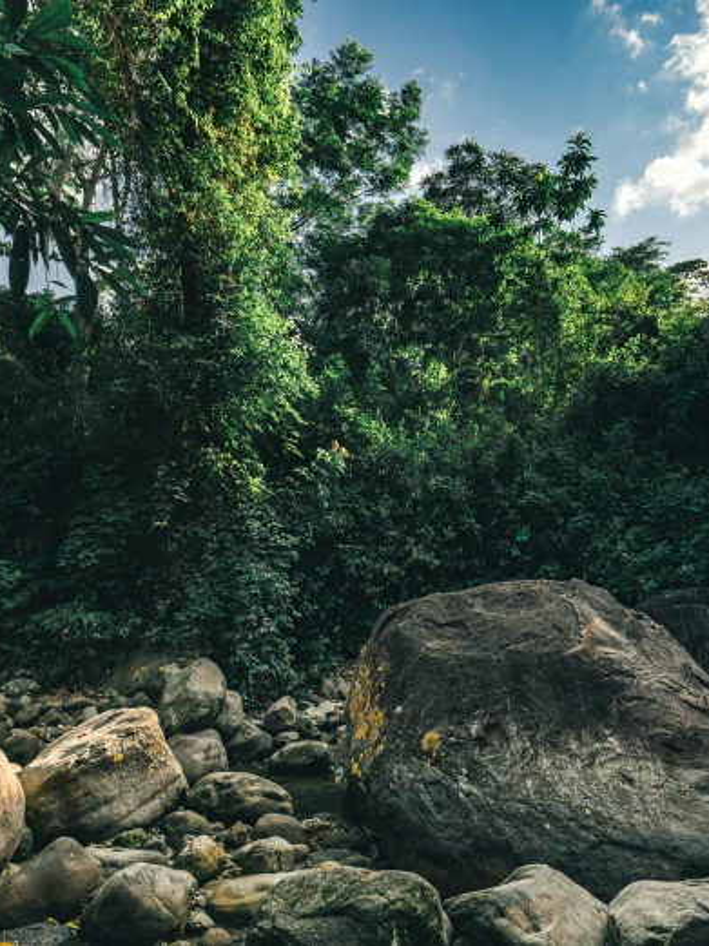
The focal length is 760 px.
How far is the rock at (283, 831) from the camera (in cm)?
511.3
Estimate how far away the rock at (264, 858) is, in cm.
463.7
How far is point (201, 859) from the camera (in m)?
4.484
